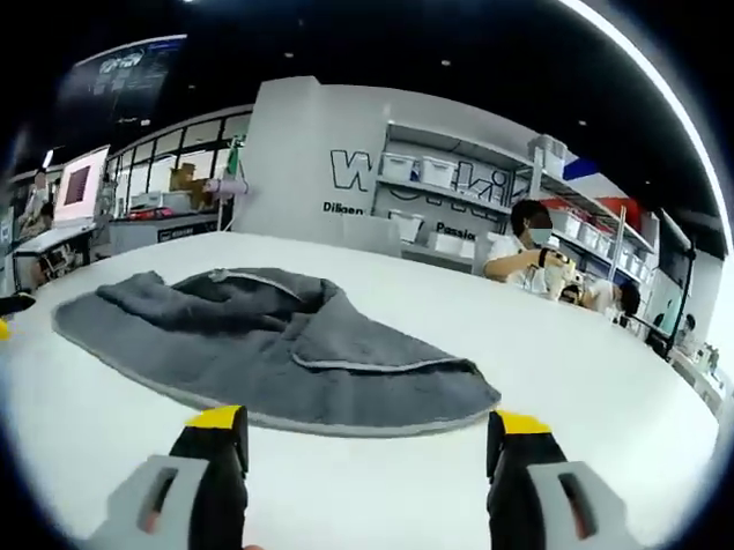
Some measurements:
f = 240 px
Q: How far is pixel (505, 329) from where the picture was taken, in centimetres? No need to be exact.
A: 48cm
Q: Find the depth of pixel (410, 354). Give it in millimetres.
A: 297mm
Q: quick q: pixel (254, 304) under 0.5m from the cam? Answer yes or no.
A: Yes
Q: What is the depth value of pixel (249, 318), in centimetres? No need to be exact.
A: 29cm
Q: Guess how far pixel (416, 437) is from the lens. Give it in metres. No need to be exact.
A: 0.19m
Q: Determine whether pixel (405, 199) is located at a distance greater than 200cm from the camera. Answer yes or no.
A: Yes
